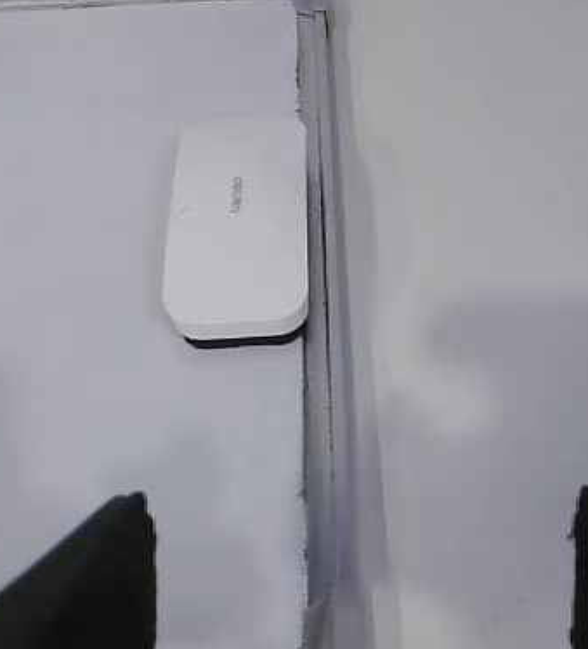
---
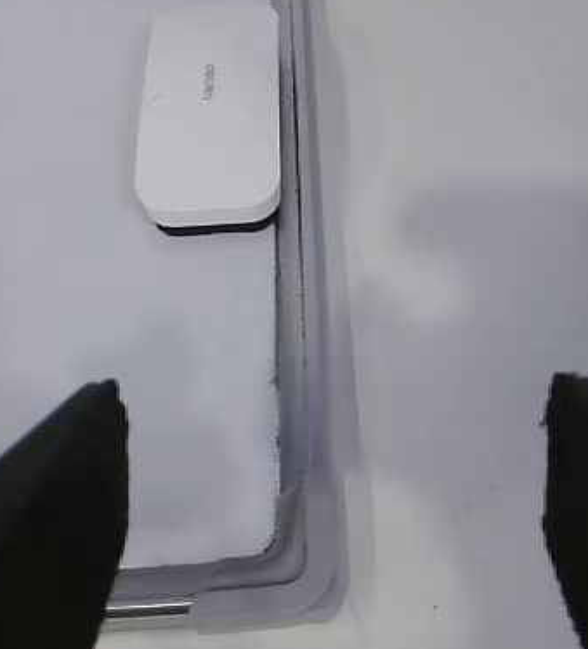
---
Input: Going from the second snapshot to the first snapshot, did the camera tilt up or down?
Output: Up.
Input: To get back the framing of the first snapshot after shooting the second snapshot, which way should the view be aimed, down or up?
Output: Up.
